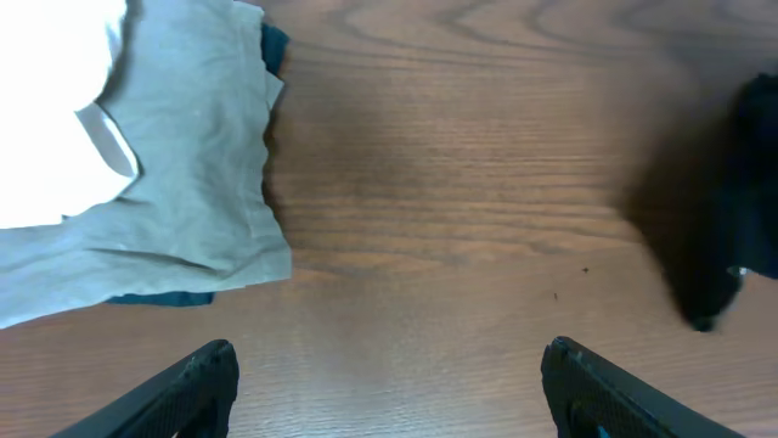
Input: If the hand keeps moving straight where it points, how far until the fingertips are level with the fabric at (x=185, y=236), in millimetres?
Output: Counting only the direction the gripper points, the fabric at (x=185, y=236) is ahead of the jaw tips by 140 millimetres.
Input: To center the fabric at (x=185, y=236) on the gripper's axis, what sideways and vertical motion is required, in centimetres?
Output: Aligning the claw with the fabric at (x=185, y=236) in the gripper's frame takes 12.6 centimetres to the left and 4.3 centimetres down.
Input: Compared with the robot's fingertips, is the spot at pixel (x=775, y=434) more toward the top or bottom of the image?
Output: The spot at pixel (x=775, y=434) is closer to the bottom edge than the robot's fingertips.
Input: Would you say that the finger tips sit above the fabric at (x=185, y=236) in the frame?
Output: No.
